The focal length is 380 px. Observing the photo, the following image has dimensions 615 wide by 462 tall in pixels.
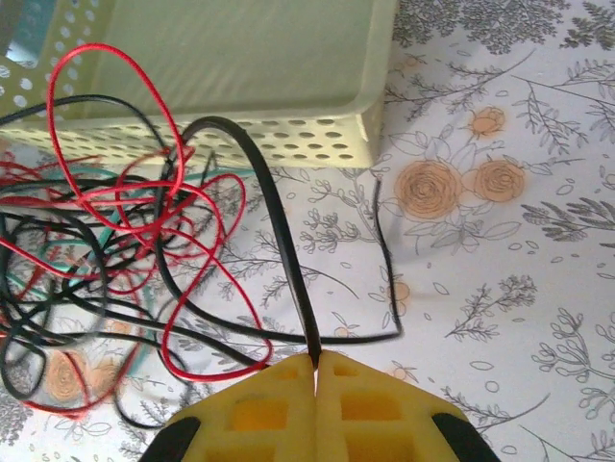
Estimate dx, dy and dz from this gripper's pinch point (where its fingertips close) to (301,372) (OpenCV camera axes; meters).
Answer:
(-0.003, -0.005, -0.013)

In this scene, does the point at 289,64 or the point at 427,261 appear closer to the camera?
the point at 427,261

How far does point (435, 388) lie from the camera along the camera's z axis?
20.5 cm

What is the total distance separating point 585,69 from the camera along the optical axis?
8.69 inches

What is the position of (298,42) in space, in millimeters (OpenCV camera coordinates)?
(-9, -142, 282)

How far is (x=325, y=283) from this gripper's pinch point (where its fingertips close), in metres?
0.144

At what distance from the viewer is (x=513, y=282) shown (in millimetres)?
206

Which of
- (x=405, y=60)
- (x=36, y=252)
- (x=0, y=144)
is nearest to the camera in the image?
(x=405, y=60)

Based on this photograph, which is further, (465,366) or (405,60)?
(405,60)

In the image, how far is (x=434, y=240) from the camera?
8.80 inches

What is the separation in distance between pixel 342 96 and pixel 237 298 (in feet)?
0.513

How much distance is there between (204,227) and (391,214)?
0.438ft

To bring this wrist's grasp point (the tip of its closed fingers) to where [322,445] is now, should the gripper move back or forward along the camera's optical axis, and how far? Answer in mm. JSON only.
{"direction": "back", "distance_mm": 37}

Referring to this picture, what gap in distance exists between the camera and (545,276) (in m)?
0.202

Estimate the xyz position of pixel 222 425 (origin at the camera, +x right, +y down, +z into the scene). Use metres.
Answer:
(-0.015, 0.032, 0.062)

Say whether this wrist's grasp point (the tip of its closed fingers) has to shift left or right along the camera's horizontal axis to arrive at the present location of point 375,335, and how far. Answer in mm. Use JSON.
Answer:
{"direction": "right", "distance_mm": 37}

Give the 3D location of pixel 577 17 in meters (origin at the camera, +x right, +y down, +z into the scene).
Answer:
(0.165, -0.131, 0.229)

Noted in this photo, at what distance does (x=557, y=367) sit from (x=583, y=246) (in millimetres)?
65

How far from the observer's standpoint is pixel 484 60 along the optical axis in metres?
0.240

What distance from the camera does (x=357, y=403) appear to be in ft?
0.235

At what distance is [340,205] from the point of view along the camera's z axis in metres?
0.246

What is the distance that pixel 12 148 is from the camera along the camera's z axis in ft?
1.170

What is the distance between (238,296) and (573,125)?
23.0cm

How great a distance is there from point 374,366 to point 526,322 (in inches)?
3.37

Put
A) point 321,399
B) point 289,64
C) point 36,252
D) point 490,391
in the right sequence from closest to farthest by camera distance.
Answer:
1. point 321,399
2. point 490,391
3. point 289,64
4. point 36,252

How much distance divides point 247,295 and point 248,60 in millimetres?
181

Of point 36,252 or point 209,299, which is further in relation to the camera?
point 36,252
